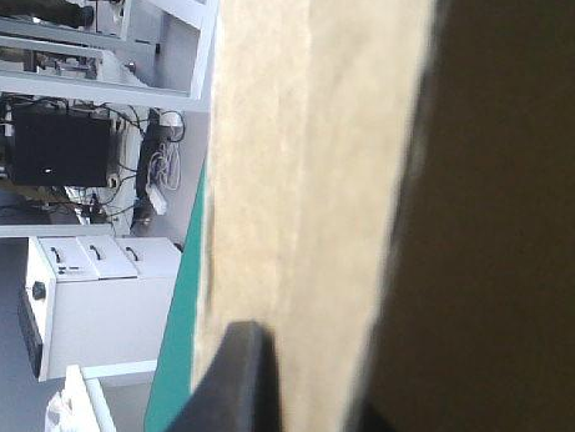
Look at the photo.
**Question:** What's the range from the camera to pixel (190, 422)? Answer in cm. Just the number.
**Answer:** 8

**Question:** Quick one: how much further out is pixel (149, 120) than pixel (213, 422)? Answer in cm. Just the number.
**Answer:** 234

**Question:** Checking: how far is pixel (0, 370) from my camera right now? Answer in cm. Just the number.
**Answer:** 255

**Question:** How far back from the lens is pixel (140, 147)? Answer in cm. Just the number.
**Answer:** 243

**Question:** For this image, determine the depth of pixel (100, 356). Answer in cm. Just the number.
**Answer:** 210

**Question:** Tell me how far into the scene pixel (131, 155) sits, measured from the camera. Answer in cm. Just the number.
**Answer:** 248

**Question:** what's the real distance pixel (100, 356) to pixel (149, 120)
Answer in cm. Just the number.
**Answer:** 92

